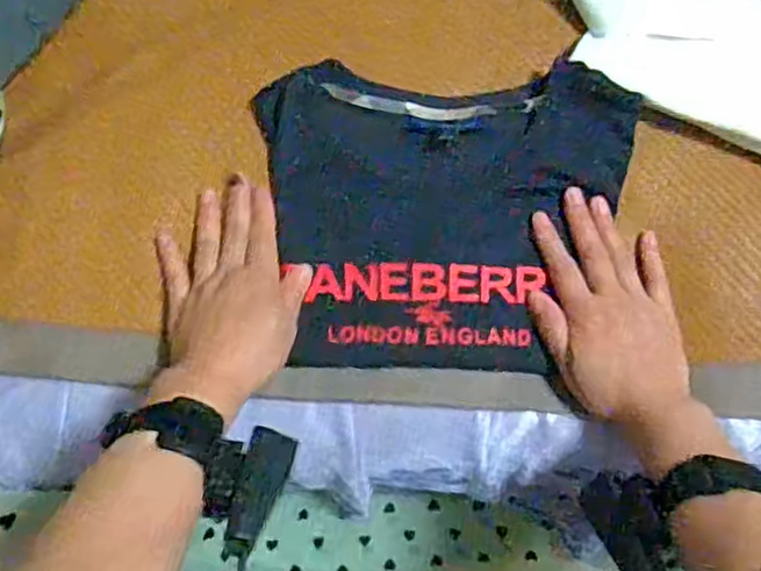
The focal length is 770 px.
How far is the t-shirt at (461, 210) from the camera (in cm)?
54.6
